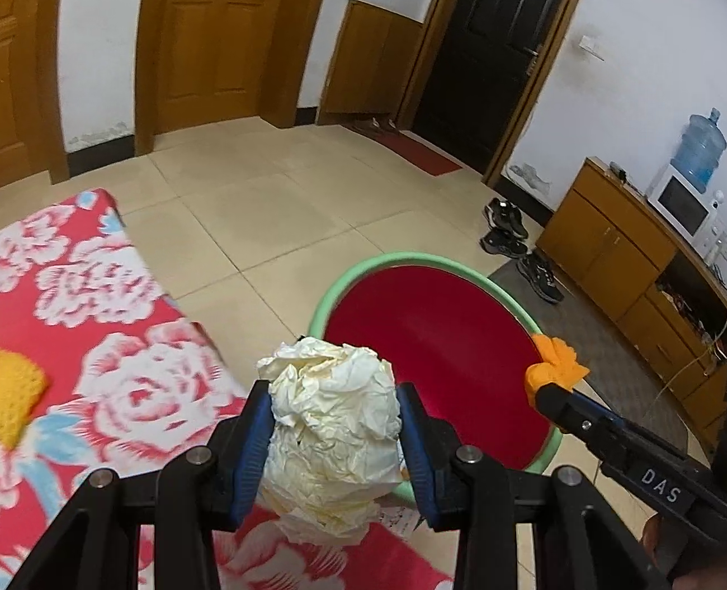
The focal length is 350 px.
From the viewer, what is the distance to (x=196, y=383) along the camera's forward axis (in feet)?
0.595

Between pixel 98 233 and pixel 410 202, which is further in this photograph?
pixel 410 202

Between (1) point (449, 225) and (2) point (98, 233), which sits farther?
(1) point (449, 225)

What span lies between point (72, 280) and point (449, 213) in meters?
1.660

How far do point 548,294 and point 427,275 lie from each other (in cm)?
122.6

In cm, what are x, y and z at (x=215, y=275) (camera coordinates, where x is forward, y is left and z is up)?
(96.7, 44.4, 6.0)

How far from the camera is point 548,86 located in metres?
1.582

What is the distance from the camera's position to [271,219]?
4.013 feet

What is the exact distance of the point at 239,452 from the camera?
7.3cm

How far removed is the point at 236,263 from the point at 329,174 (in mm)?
787

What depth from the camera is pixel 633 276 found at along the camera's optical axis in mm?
1215

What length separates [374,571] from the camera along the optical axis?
0.134 m

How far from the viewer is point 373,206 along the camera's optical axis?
1.492 meters

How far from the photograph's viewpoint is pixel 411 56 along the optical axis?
205.9 cm

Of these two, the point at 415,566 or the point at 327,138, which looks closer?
the point at 415,566

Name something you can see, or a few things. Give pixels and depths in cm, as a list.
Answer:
- crumpled cream paper ball (335, 430): 9.7 cm
- red floral cloth (131, 380): 16.8 cm
- wooden cabinet (617, 251): 124.7 cm

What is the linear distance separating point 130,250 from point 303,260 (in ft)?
2.918

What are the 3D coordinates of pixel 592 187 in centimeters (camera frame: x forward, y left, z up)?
(124.2, -103.7, 48.3)
